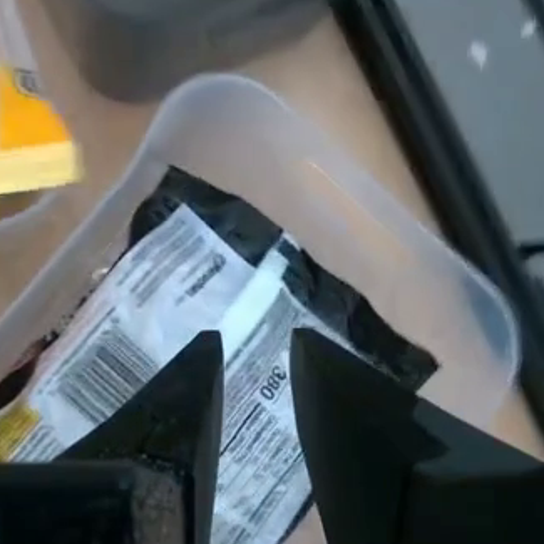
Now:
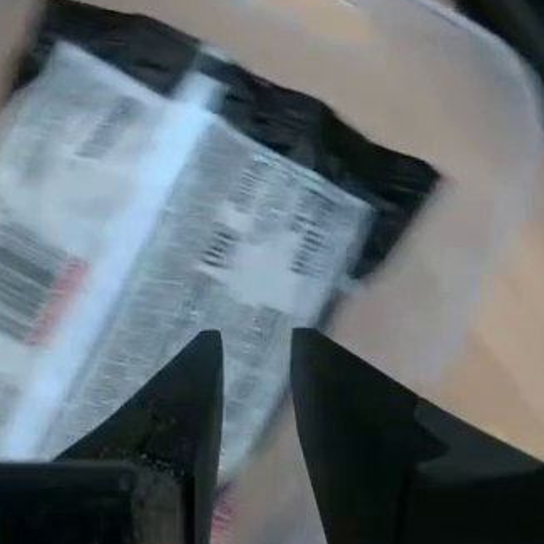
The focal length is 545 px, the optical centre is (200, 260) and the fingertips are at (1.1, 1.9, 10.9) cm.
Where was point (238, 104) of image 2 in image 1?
[299, 280]
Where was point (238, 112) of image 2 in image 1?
[298, 286]
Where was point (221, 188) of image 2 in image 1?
[281, 339]
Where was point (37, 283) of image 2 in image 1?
[127, 381]
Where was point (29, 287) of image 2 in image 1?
[120, 383]
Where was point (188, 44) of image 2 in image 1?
[270, 228]
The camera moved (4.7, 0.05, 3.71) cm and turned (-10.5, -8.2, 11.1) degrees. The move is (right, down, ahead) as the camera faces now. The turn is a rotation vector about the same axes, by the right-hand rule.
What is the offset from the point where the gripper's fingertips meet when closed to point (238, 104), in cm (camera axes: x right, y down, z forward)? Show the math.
Match in image 1: (299, 280)
Lens distortion: small
With the camera's turn undone = (299, 280) rotated by (10.5, 8.2, -11.1) degrees = (376, 150)
Parallax in x = 376 - 238 = 138 px
Pixels from centre = 376 - 200 = 176 px
Depth = (focal length * move right - pixels from centre * move ahead) / parallax = (545 * 4.7 - 176 * 3.71) / 138 = (2561.5 - 652.96) / 138 = 1908.54 / 138 = 13.8 cm
Right of the camera = (x - centre x) * depth / focal length = (238 - 200) * 13.8 / 545 = 1.0 cm
Down from the camera = (y - centre y) * depth / focal length = (104 - 260) * 13.8 / 545 = -4.0 cm
Offset = (right, down, depth) - fingertips = (1.0, -4.0, 13.8) - (1.1, 1.9, 10.9) = (-0.1, -5.9, 2.9) cm
Would the fingertips close on that exact spot? no
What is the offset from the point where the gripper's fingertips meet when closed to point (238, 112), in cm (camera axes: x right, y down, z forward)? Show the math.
Match in image 1: (298, 286)
Lens distortion: small
With the camera's turn undone = (298, 286) rotated by (10.5, 8.2, -11.1) degrees = (376, 157)
Parallax in x = 376 - 238 = 138 px
Pixels from centre = 376 - 200 = 176 px
Depth = (focal length * move right - pixels from centre * move ahead) / parallax = (545 * 4.7 - 176 * 3.71) / 138 = (2561.5 - 652.96) / 138 = 1908.54 / 138 = 13.8 cm
Right of the camera = (x - centre x) * depth / focal length = (238 - 200) * 13.8 / 545 = 1.0 cm
Down from the camera = (y - centre y) * depth / focal length = (112 - 260) * 13.8 / 545 = -3.7 cm
Offset = (right, down, depth) - fingertips = (1.0, -3.7, 13.8) - (1.1, 1.9, 10.9) = (-0.1, -5.6, 2.9) cm
Would the fingertips close on that exact spot? no
